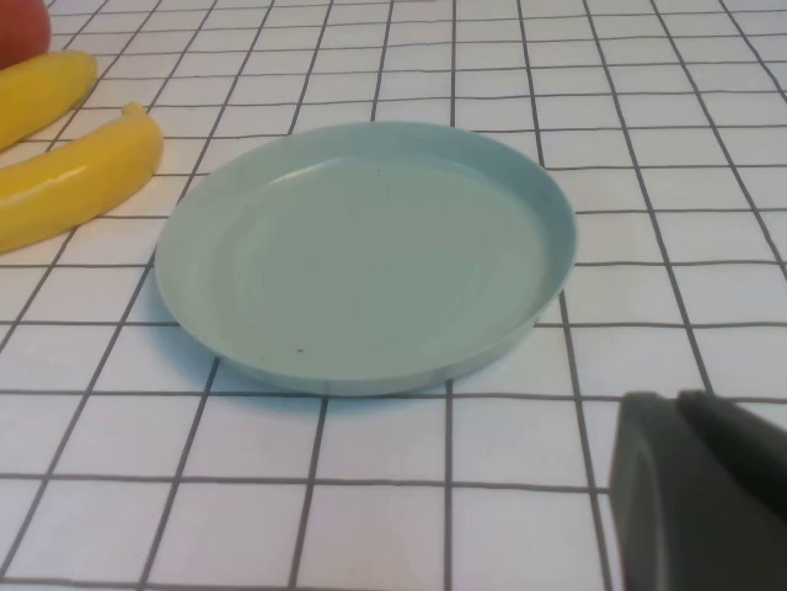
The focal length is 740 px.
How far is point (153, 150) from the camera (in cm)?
43.6
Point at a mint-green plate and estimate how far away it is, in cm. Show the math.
Location: (363, 253)
Endpoints: (155, 258), (573, 258)
Span in the image = 573 - 155 = 418 px
Actual span ~ 19.5 cm
Depth = focal length * actual span / span in the image = 740 * 19.5 / 418 = 34.5 cm
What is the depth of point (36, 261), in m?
0.391
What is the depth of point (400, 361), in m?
0.319
